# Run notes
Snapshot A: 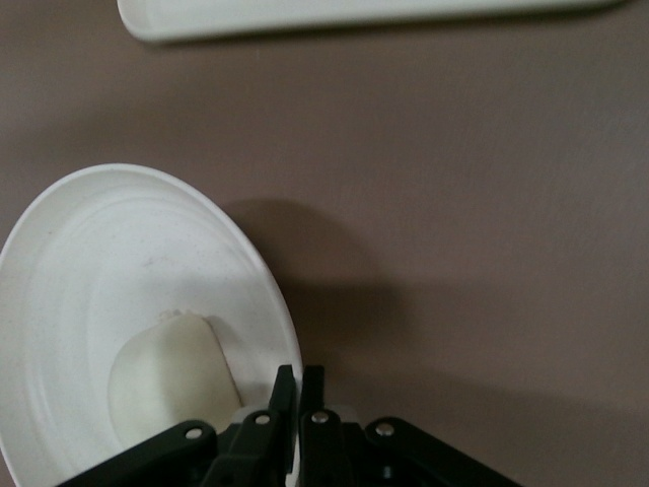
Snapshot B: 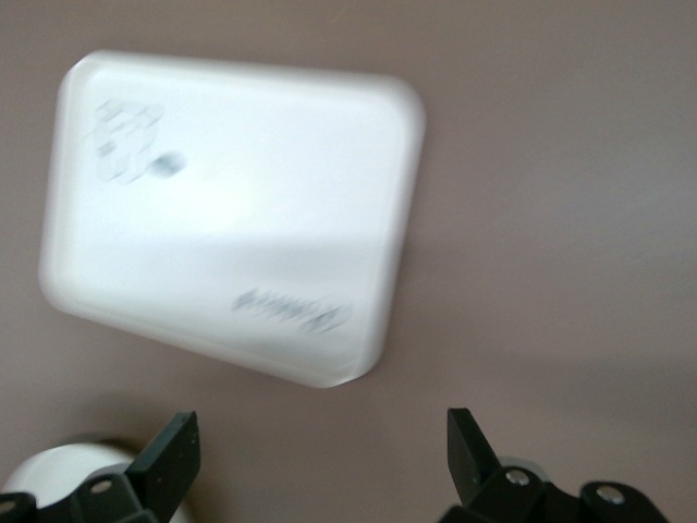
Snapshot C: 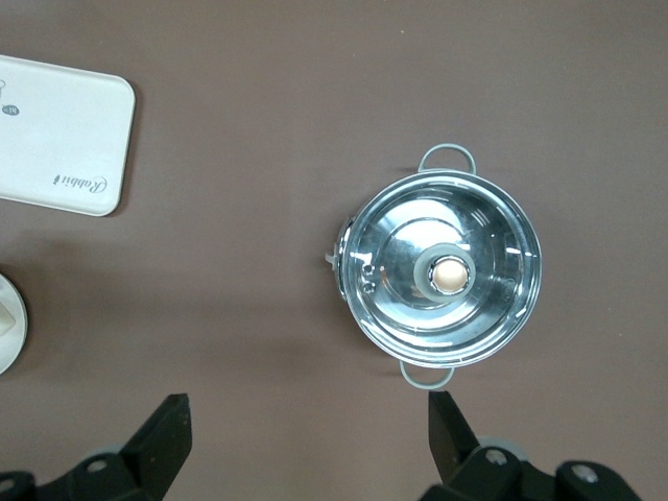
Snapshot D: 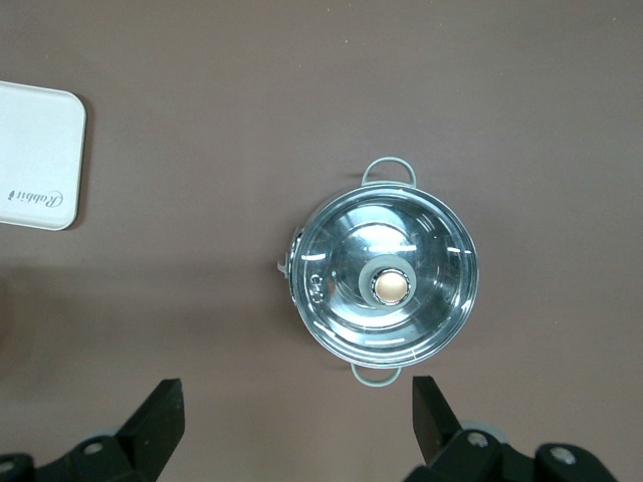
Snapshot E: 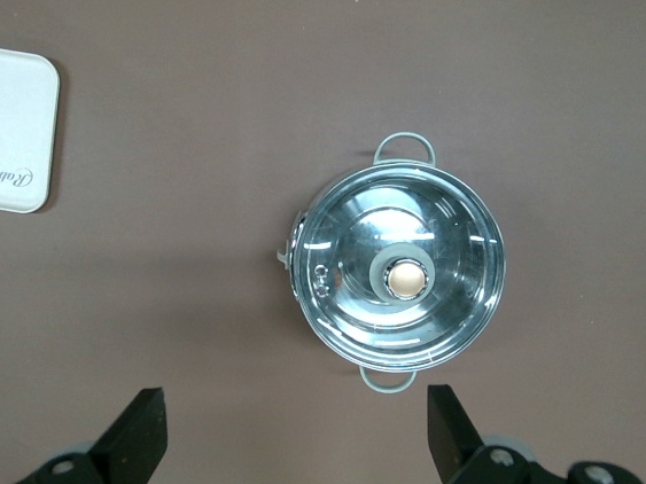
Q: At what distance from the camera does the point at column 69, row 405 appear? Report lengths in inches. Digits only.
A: 26.4
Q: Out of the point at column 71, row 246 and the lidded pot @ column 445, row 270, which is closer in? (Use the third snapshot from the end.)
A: lidded pot @ column 445, row 270
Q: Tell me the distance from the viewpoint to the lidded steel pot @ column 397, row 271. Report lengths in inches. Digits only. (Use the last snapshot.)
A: 18.0
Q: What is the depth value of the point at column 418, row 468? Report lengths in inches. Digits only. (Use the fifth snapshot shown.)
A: 26.6
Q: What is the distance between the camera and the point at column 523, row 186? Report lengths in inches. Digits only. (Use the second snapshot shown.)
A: 11.1
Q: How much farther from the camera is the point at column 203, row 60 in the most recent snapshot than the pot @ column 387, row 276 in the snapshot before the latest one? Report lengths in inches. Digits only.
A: 6.2
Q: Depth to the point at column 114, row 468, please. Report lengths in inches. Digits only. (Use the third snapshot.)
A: 4.0
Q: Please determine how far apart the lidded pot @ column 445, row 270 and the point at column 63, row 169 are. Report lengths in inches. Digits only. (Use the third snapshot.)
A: 23.8
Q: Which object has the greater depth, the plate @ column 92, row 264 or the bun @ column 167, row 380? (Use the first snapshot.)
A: plate
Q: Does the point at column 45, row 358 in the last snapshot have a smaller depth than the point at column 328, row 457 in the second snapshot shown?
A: no
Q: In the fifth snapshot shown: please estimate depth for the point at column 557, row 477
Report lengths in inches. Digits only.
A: 4.1
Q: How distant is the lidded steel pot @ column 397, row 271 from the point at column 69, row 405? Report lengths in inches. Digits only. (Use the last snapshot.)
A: 21.6
